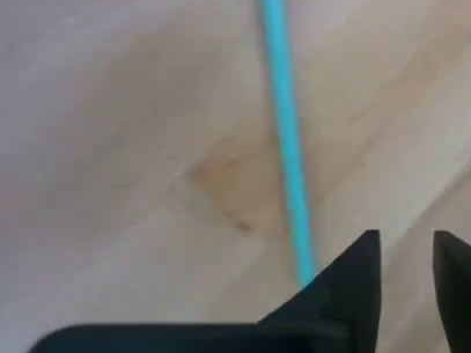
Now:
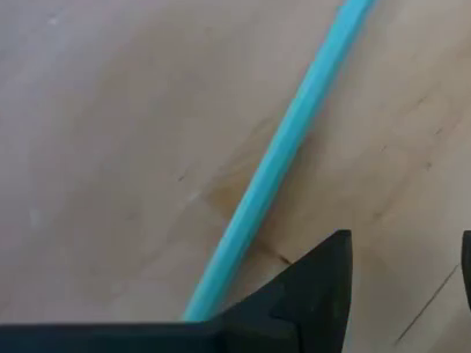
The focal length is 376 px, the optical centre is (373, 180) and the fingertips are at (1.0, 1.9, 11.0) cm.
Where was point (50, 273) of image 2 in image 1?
[51, 232]
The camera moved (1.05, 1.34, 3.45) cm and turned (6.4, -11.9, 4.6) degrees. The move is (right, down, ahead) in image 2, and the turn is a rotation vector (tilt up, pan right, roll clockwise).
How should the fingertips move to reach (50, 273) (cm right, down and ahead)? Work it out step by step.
Match in image 1: (51, 232)
Lens distortion: small
With the camera's turn undone = (51, 232) rotated by (-6.4, 11.9, -4.6) degrees = (168, 286)
Shift in x = 168 - 50 = 118 px
Pixels from centre = 168 - 373 = -205 px
Depth = (focal length · move right - pixels from centre · move ahead) / shift = (376 · 1.05 - (-205) · 3.45) / 118 = (394.8 - (-707.25)) / 118 = 1102.05 / 118 = 9.3 cm
Right of the camera = (x - centre x) · depth / focal length = (50 - 373) · 9.3 / 376 = -8.0 cm
Down from the camera = (y - centre y) · depth / focal length = (273 - 180) · 9.3 / 376 = 2.3 cm
Offset = (right, down, depth) - fingertips = (-8.0, 2.3, 9.3) - (1.0, 1.9, 11.0) = (-9.0, 0.4, -1.7) cm
Would closing now pinch that exact spot? no
